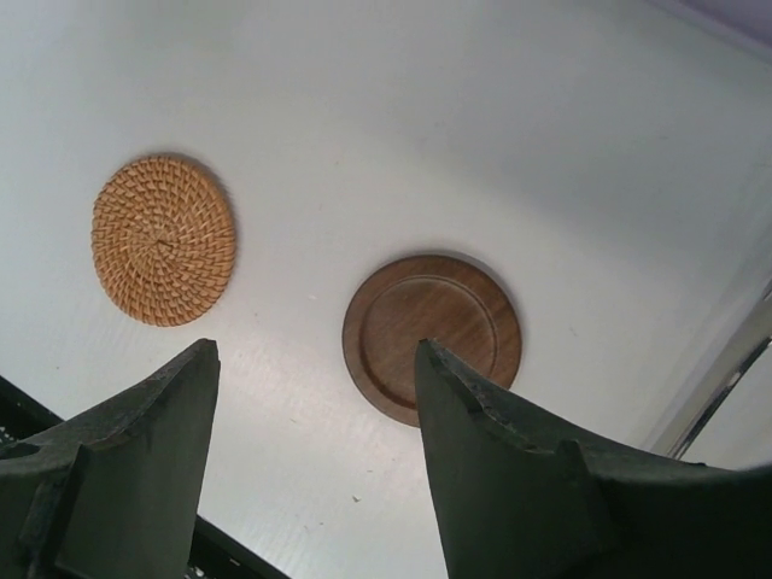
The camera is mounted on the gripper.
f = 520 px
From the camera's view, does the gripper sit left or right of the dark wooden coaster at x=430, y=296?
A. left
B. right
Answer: A
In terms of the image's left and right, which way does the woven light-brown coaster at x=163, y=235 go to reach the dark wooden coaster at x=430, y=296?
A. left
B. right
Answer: B
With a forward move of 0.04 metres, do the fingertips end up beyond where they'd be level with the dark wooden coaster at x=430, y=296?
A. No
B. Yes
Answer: A
